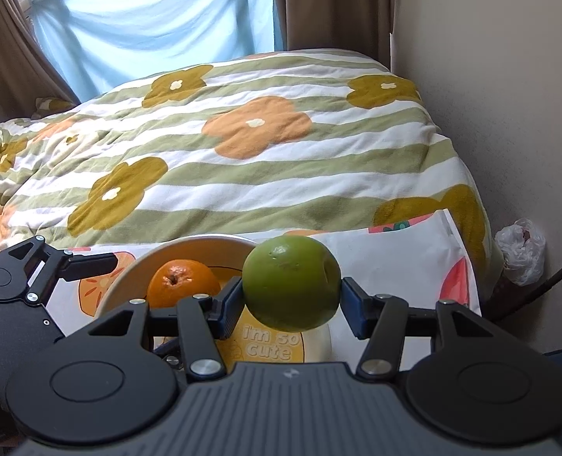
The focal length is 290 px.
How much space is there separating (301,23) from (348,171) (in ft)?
2.885

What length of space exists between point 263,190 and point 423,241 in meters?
0.385

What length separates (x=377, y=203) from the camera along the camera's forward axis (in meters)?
0.516

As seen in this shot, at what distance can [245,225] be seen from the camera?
1.744 feet

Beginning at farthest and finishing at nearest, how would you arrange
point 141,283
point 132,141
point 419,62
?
point 419,62 > point 132,141 > point 141,283

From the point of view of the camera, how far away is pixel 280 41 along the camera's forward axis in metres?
1.170

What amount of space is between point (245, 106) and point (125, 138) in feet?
1.316

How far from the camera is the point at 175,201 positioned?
576 millimetres

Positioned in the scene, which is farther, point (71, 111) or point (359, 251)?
point (71, 111)

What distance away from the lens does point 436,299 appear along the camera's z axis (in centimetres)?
22.0

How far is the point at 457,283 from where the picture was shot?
21.1 centimetres

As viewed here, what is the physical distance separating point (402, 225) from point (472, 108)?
0.679m

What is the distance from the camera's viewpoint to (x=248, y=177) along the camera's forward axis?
0.609m

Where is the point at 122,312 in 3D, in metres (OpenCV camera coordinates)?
(-0.052, 0.028, 0.082)

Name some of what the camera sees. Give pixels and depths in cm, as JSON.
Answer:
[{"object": "green fruit", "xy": [291, 282], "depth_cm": 12.0}, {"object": "plate", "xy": [208, 243], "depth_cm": 25.1}, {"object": "wall", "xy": [501, 92], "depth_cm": 51.9}, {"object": "plastic bag", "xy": [520, 251], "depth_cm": 49.9}, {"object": "striped flower quilt", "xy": [247, 150], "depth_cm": 66.3}]

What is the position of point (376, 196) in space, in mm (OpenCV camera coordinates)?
(180, -58, 526)

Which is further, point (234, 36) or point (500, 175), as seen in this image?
point (234, 36)

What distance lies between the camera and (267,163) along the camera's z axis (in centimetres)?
63.2
